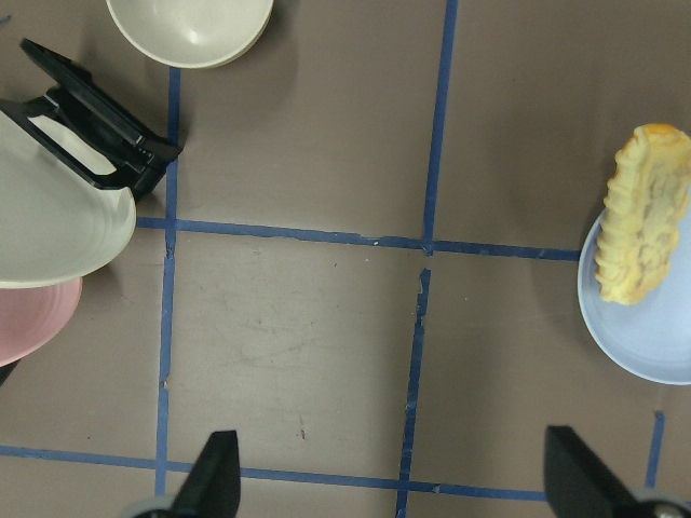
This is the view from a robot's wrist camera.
The distance between the lens and the point at 284,467 is 0.480 m.
The camera sees the point at 303,227 at a depth of 0.453 m.
From where the picture was taken, the point at 601,432 is about 0.470 m away.
Along the camera's viewing axis, the point at 539,141 is 0.441 m out.
